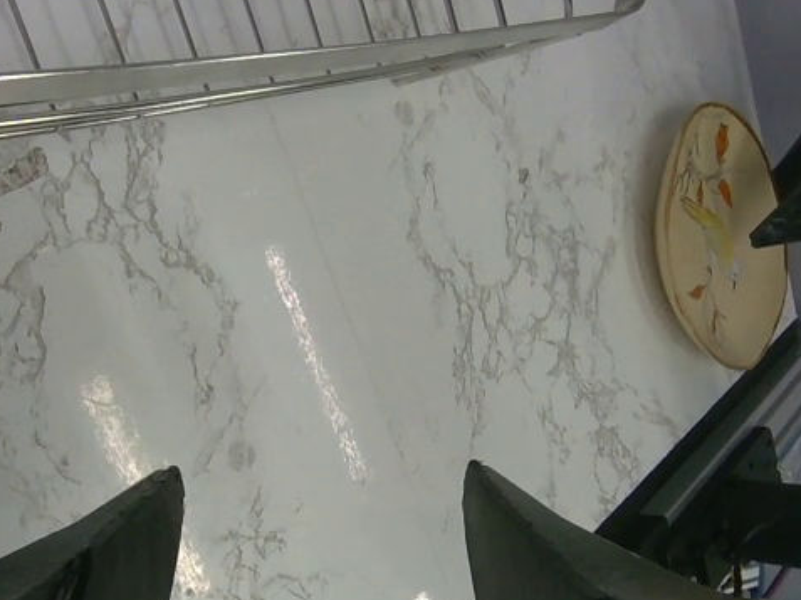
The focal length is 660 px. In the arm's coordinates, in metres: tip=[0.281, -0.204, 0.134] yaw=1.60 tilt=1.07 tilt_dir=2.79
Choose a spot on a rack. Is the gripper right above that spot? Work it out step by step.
Rack: at (170, 44)
Spot straight below the gripper: (140, 468)
Gap right in the picture ≈ 0.007 m
Gap up in the picture ≈ 0.170 m
Picture right, in the arm's axes = (cos(yaw), sin(yaw)) = (cos(1.60), sin(1.60)) = (-0.029, 1.000)
Picture up, in the arm's axes = (-sin(yaw), cos(yaw)) = (-1.000, -0.029)
Move = gap right · picture right + gap up · picture up = 0.007 · (-0.029, 1.000) + 0.170 · (-1.000, -0.029) = (-0.170, 0.002) m
Goal = tip + move = (0.281, -0.204) + (-0.170, 0.002) = (0.111, -0.202) m
Length of the move = √((-0.170)² + 0.002²) = 0.170 m
Lined up (within 0.02 m)? 0.170 ≥ 0.02, so no
